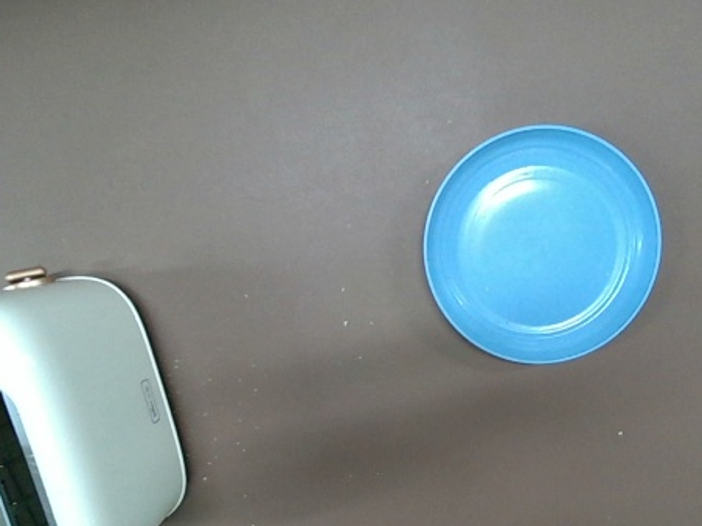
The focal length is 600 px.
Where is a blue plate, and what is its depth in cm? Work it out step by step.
Position in the image: (544, 235)
Opposite edges: (424, 244), (660, 244)
Apparent size = 660 − 424 = 236 px
Real size ≈ 19.8 cm
Depth = focal length × real size ÷ apparent size = 600 × 19.8 ÷ 236 = 50.3 cm
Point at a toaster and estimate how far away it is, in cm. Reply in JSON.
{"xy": [36, 370], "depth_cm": 38.3}
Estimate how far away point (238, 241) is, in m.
0.525
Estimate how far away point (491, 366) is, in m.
0.541
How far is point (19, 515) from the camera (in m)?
0.408
